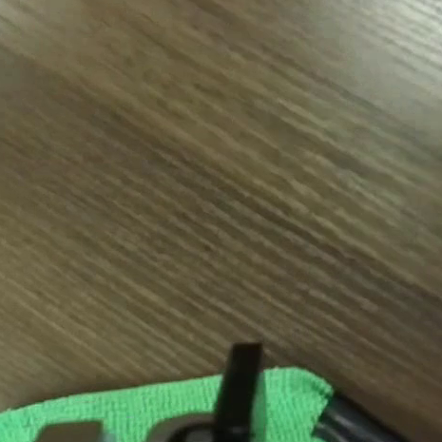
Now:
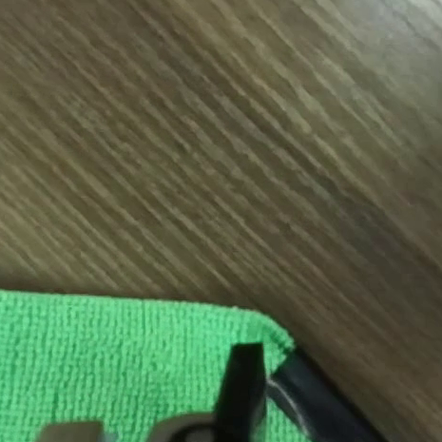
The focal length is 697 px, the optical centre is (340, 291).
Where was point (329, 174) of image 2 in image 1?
[331, 242]
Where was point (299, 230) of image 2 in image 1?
[317, 293]
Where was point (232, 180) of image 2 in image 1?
[254, 264]
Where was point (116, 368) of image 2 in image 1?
hidden
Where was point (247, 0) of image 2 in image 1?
[237, 121]
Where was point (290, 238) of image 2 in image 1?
[310, 301]
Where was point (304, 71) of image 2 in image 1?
[293, 165]
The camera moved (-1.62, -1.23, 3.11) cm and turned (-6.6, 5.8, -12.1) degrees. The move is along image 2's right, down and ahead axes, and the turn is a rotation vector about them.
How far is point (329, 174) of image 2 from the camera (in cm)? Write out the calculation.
Match in image 1: (331, 242)
Lens distortion: small
With the camera's turn undone = (331, 242) rotated by (6.6, -5.8, 12.1) degrees = (279, 152)
Shift in x = 279 - 329 = -50 px
Pixels from centre = 279 - 340 = -61 px
Depth = (focal length * move right - pixels from centre * move ahead) / shift = (697 * (-1.62) - (-61) * 3.11) / (-50) = (-1129.14 - (-189.71)) / (-50) = -939.43 / (-50) = 18.8 cm
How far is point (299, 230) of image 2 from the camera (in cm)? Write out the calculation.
Match in image 1: (317, 293)
Lens distortion: small
With the camera's turn undone = (317, 293) rotated by (6.6, -5.8, 12.1) degrees = (255, 200)
Shift in x = 255 - 299 = -44 px
Pixels from centre = 255 - 340 = -85 px
Depth = (focal length * move right - pixels from centre * move ahead) / shift = (697 * (-1.62) - (-85) * 3.11) / (-44) = (-1129.14 - (-264.35)) / (-44) = -864.79 / (-44) = 19.7 cm
